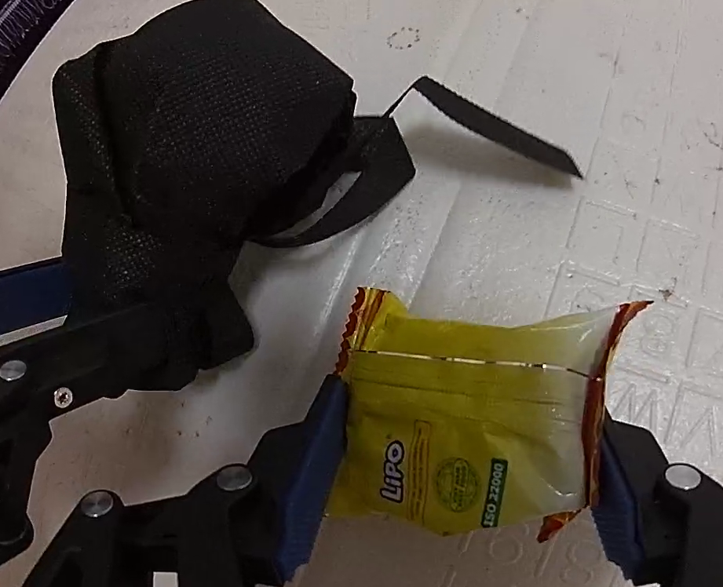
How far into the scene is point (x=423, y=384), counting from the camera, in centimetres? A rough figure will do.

10 centimetres.

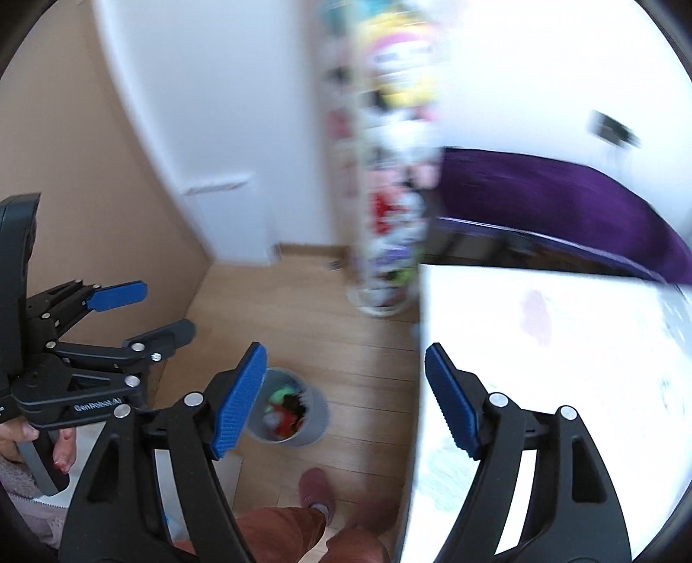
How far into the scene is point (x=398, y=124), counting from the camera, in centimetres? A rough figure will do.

47 centimetres.

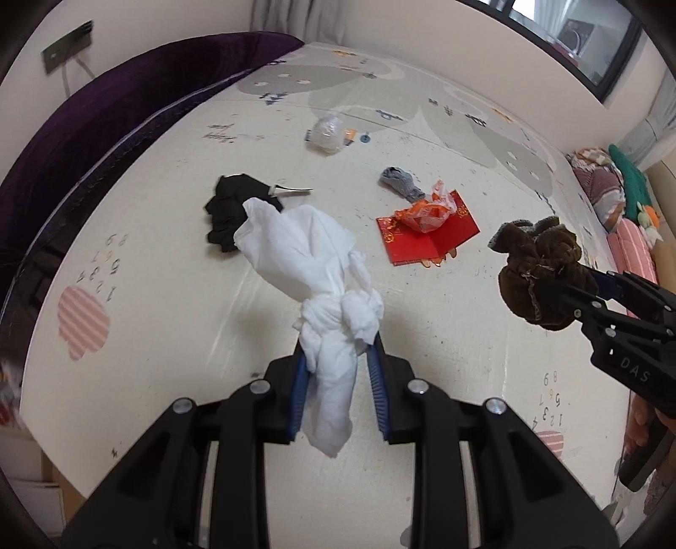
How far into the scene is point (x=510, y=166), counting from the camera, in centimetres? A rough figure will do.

60 centimetres.

